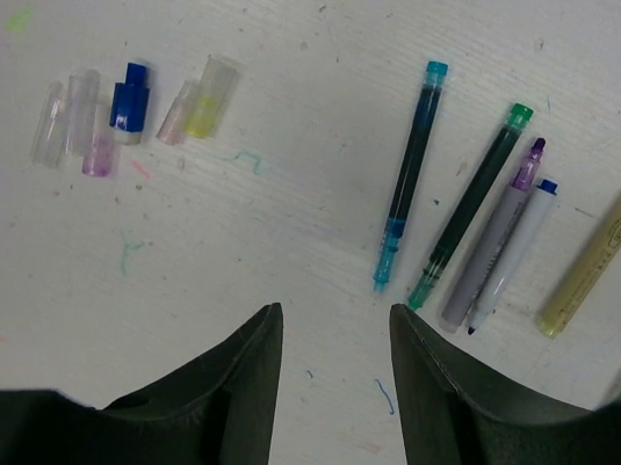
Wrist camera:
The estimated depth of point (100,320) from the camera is 11 inches.
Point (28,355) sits 12 inches from the camera.
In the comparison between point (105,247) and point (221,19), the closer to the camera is point (221,19).
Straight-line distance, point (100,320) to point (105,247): 2 inches.
